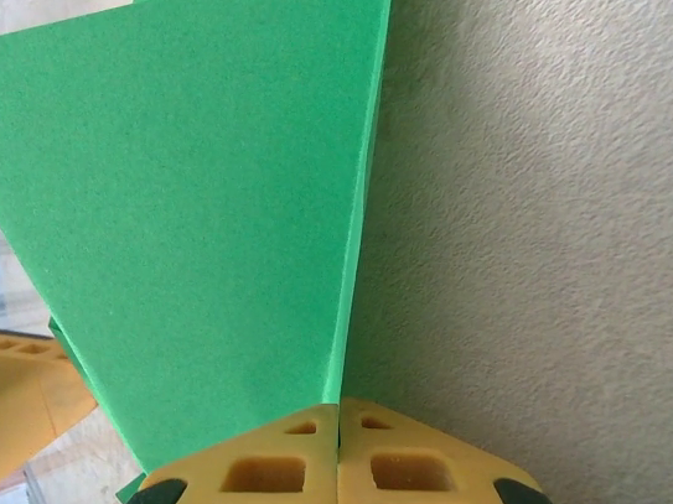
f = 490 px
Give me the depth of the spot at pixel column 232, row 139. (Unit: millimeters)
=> It's about 91 mm away.
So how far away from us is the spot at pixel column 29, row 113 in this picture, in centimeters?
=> Somewhere near 9.0 cm.
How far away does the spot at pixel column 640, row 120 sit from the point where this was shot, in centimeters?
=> Approximately 6.1 cm.
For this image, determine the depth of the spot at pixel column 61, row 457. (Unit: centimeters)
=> Its depth is about 41.1 cm.
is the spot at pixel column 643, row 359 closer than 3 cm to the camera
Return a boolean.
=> false
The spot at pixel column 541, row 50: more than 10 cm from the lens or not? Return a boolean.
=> false
